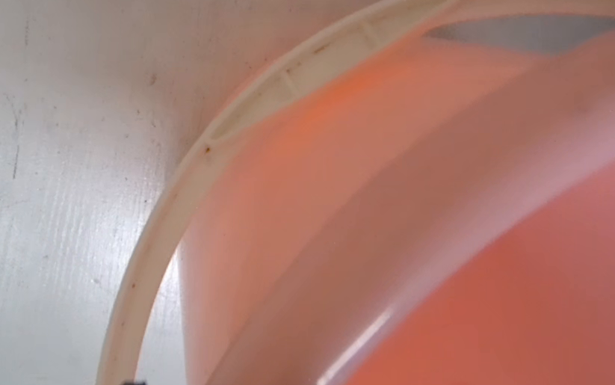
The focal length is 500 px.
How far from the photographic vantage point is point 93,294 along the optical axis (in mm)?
255

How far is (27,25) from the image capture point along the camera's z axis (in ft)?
0.64

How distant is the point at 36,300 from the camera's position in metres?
0.24

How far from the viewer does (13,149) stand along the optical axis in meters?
0.21

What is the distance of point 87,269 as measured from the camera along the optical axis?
0.817ft

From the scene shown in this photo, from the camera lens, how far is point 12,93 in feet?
0.67

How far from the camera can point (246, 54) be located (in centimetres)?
23.6

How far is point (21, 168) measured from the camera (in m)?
0.22

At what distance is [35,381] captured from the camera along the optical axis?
0.26 meters
